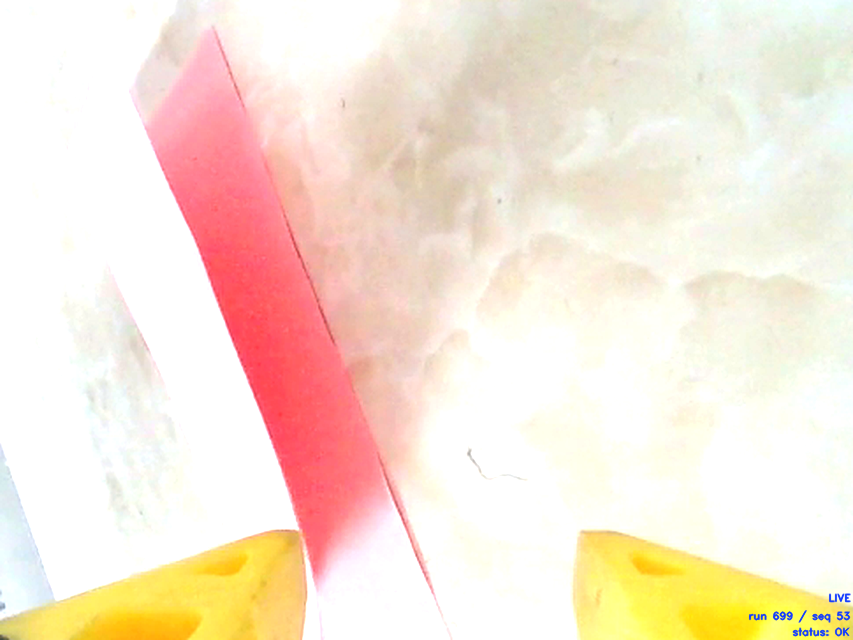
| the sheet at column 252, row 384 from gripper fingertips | 148 mm. |
